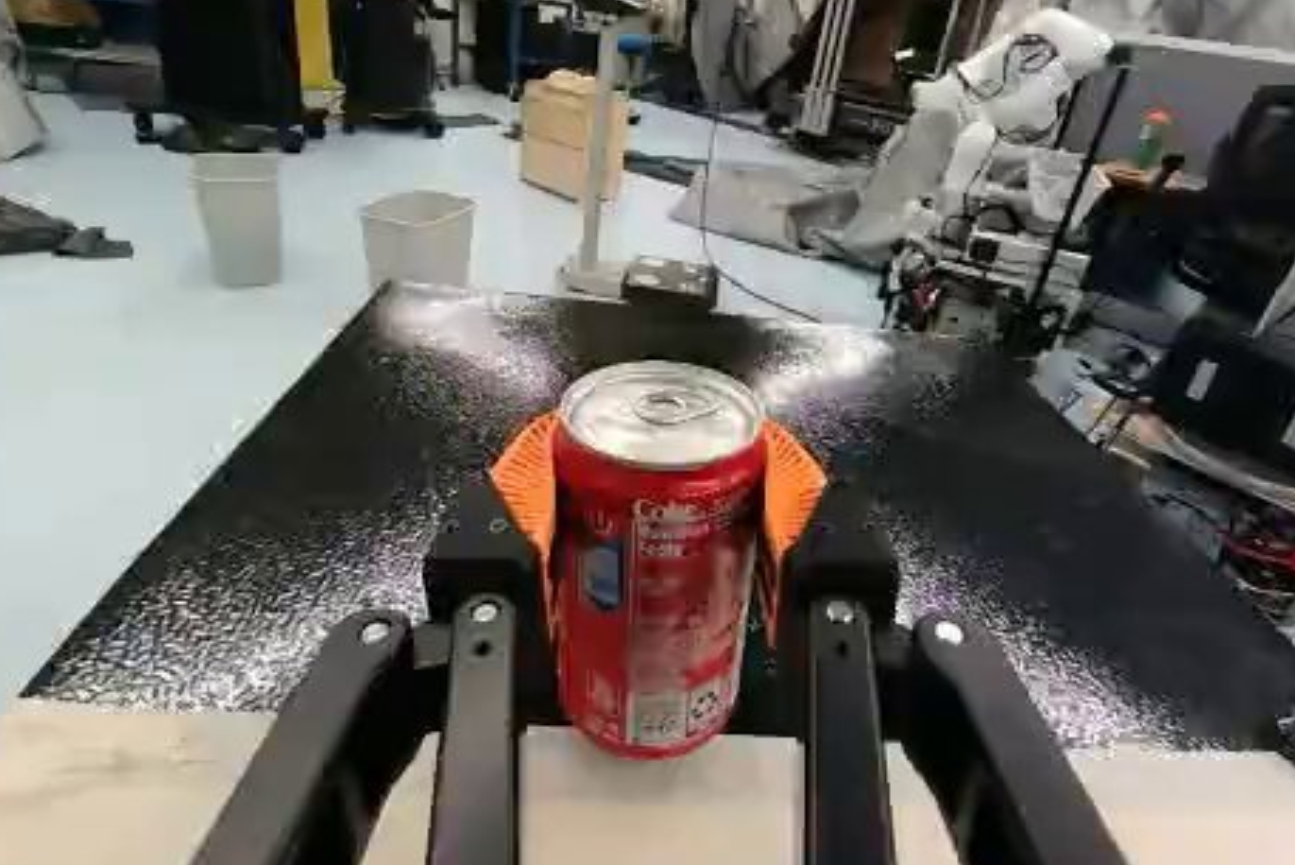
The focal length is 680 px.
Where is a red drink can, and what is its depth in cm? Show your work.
Pixel: (658, 605)
Edge pixels: (660, 361), (660, 752)
Span in pixels = 752 − 361 = 391 px
Real span ≈ 11.3 cm
Distance = focal length × real span / span in pixels = 680 × 11.3 / 391 = 19.7 cm
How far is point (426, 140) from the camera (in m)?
4.783
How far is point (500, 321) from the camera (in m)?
0.475
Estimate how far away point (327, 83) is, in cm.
481.3
